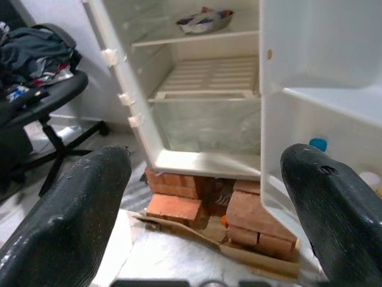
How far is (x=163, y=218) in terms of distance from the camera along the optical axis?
0.926 metres

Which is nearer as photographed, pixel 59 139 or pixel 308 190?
pixel 308 190

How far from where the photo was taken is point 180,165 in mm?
845

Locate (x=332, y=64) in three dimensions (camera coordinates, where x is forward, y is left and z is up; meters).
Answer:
(0.365, -0.207, 0.116)

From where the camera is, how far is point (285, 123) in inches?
18.52

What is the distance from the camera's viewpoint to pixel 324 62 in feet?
1.225

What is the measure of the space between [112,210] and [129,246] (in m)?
0.940

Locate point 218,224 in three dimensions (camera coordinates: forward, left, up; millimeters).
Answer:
(913, -88, -313)

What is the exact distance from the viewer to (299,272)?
0.749 m

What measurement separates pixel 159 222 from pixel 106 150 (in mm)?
889

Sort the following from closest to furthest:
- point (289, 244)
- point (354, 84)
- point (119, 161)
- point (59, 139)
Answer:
point (119, 161), point (354, 84), point (289, 244), point (59, 139)

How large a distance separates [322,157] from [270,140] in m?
0.425

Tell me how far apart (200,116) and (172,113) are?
0.093 m

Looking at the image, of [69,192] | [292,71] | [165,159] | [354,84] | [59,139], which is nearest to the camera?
[69,192]

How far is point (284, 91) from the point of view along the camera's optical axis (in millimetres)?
395

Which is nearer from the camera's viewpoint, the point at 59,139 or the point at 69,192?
the point at 69,192

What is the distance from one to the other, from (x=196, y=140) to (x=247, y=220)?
1.035 ft

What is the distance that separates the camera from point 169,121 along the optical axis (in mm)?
836

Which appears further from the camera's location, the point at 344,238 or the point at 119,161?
the point at 119,161

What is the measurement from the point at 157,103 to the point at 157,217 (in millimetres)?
441

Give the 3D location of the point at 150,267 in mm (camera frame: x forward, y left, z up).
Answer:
(842, 157, -440)

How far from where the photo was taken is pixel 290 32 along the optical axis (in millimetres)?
380

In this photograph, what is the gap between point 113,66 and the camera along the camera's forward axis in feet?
2.120
